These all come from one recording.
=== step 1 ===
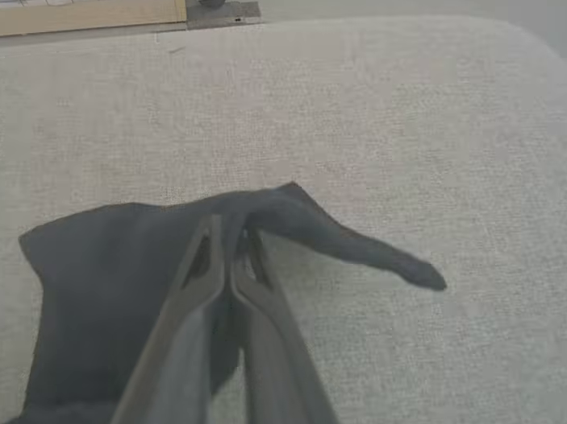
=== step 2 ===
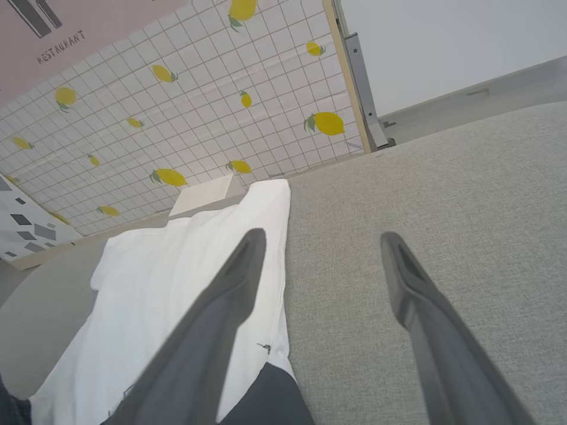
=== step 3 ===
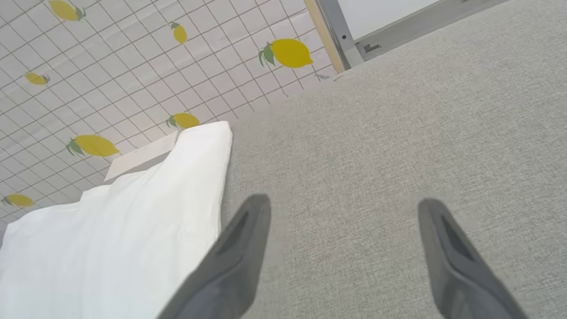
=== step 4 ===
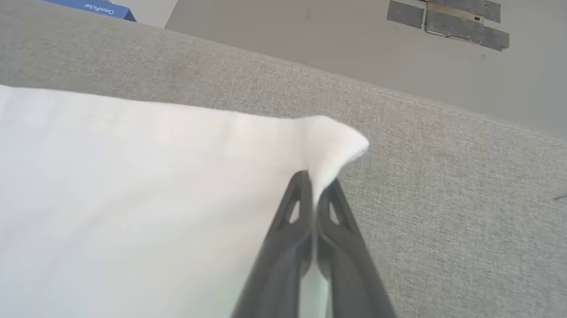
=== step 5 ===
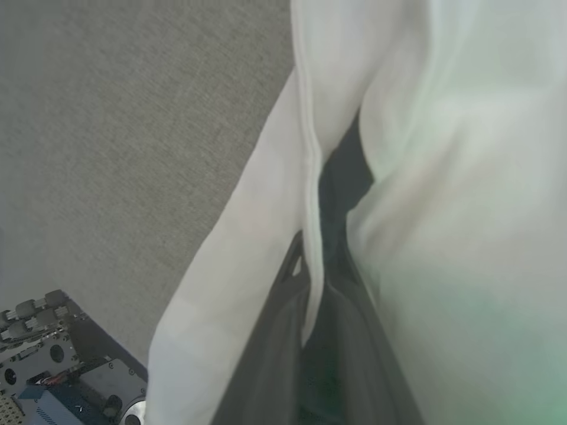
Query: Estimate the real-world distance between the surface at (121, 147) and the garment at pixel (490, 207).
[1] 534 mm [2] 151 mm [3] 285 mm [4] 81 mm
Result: 2
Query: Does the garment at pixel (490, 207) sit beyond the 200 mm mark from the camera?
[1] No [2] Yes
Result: 1
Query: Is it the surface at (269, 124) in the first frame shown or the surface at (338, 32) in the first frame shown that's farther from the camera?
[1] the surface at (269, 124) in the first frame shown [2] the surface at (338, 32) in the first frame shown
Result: 2
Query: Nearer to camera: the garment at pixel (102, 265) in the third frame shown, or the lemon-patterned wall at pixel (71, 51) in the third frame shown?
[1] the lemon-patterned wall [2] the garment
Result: 2
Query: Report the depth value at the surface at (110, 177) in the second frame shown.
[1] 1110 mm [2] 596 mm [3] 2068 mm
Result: 1
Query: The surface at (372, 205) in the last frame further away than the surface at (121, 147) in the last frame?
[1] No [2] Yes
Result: 1
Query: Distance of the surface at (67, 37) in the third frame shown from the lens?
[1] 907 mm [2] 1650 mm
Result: 1
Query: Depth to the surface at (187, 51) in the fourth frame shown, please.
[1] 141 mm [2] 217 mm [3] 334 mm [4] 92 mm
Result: 2
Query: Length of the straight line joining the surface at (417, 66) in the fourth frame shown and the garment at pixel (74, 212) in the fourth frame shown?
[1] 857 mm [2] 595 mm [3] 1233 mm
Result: 2
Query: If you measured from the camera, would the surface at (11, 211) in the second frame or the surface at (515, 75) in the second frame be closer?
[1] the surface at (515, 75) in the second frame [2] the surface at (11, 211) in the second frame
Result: 1
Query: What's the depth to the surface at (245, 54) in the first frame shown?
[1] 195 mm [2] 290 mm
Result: 2
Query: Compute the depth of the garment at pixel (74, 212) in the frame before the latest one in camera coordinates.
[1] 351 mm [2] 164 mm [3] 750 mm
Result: 2
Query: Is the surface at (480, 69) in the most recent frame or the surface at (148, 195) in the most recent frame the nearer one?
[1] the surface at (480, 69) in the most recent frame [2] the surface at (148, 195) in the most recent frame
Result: 1
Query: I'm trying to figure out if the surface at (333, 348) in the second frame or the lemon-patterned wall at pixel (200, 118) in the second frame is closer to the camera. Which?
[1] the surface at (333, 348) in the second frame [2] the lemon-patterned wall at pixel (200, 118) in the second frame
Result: 1
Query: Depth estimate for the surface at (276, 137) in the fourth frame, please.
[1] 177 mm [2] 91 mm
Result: 1
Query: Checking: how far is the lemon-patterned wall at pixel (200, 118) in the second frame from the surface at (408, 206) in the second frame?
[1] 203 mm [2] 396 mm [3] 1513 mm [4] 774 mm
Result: 4
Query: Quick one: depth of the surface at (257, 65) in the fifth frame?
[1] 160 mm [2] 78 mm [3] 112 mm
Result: 3
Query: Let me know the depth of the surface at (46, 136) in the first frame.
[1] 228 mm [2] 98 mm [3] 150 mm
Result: 1
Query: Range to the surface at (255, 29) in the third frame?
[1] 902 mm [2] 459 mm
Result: 1
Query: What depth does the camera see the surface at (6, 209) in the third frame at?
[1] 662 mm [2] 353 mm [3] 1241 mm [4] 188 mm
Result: 3
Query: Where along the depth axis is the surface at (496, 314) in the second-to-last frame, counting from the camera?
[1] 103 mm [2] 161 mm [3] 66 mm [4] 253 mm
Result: 2
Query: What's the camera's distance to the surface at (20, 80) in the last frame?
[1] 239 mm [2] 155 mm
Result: 2
